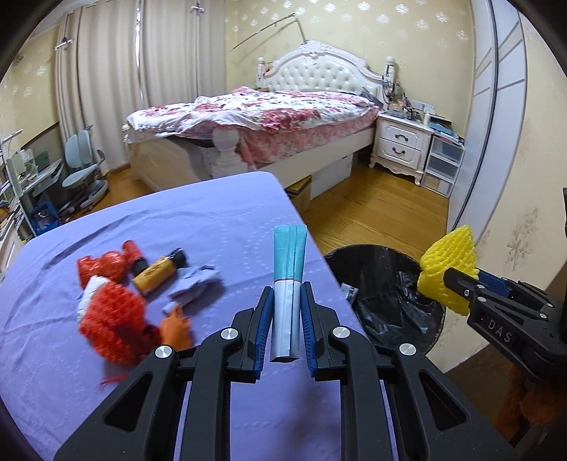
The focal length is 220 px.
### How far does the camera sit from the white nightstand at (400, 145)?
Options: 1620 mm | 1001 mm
1620 mm

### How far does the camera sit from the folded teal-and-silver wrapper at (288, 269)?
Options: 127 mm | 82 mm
127 mm

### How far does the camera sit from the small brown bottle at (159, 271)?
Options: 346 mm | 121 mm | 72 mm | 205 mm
205 mm

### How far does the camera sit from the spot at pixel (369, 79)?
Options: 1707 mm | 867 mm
1707 mm

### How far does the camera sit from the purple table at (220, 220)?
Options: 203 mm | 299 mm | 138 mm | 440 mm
299 mm

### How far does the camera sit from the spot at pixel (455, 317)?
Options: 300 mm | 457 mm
457 mm

